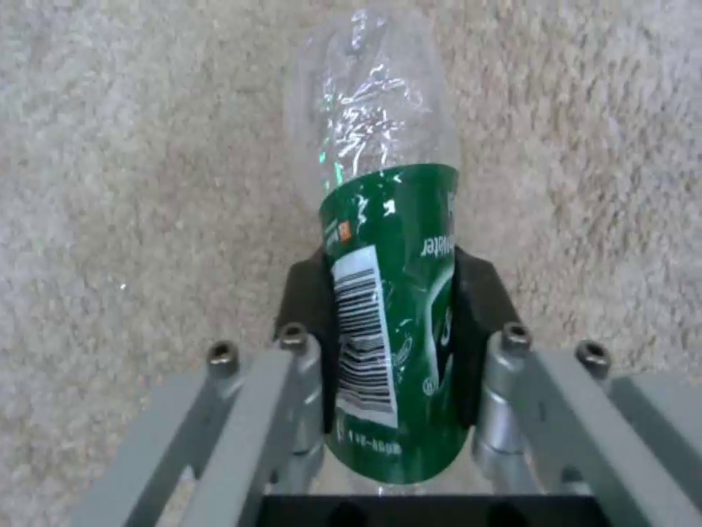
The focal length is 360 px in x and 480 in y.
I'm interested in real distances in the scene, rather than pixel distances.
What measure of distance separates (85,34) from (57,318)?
0.083 meters

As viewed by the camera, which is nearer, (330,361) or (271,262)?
(330,361)

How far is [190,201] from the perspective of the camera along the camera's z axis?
13.9 cm

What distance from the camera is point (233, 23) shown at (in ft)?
0.457

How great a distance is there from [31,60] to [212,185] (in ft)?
0.251

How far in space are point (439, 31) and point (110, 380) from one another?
16.7 cm

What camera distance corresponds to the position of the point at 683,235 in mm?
152

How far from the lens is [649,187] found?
0.150m

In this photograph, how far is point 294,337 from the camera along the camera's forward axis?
0.280 feet

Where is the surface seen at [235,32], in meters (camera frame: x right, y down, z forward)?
(-0.046, -0.069, 0.139)

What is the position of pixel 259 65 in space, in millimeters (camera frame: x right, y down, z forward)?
(-37, -60, 140)

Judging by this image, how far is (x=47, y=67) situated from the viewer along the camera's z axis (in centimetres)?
13.5

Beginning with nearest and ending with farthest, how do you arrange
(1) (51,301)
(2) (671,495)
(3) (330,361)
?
(2) (671,495), (3) (330,361), (1) (51,301)

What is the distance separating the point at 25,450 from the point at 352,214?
0.469 feet

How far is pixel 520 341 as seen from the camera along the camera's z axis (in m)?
0.083

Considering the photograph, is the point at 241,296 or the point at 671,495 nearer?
the point at 671,495

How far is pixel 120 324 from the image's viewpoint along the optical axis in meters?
0.137

